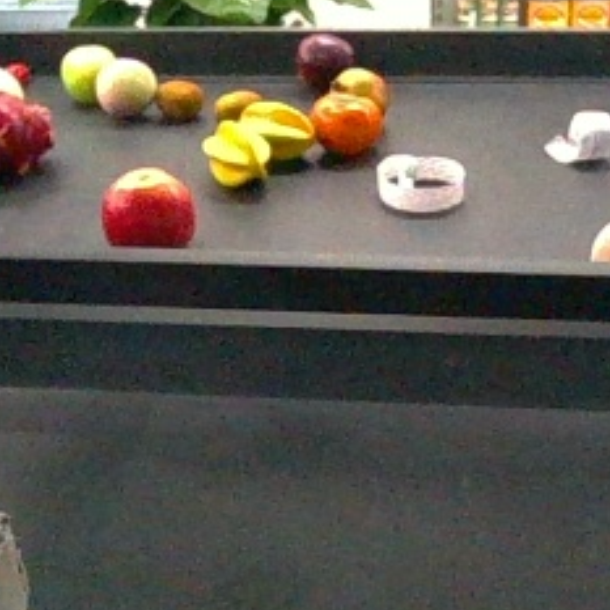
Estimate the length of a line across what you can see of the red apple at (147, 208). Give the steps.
Physical size ≈ 9.3 cm
Endpoints: (103, 208), (195, 208)
Size in pixels = 195 − 103 = 92 px
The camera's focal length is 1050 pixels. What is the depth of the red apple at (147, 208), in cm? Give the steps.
Depth = focal length × physical size / size in pixels = 1050 × 9.3 / 92 = 106.1 cm
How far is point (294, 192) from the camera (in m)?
1.218
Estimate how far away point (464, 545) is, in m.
0.700
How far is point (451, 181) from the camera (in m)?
1.180
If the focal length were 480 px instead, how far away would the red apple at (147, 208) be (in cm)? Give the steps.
Depth = focal length × physical size / size in pixels = 480 × 9.3 / 92 = 48.5 cm
